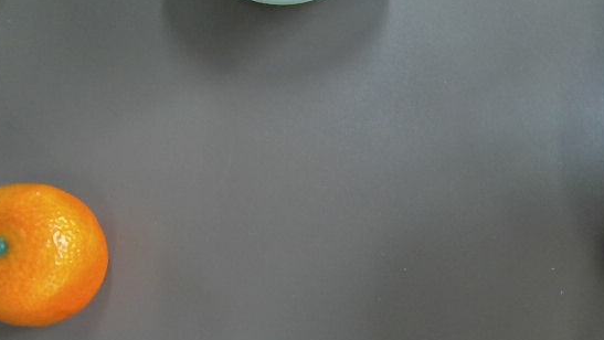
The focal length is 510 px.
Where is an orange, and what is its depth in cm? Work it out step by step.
Position in the image: (28, 247)
Edge pixels: (28, 183), (28, 325)
Apparent size = 325 - 183 = 142 px
True size ~ 6.8 cm
Distance = focal length * true size / apparent size = 510 * 6.8 / 142 = 24.4 cm
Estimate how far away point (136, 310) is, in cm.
28.2
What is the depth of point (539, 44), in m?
0.30
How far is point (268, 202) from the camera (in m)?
0.29
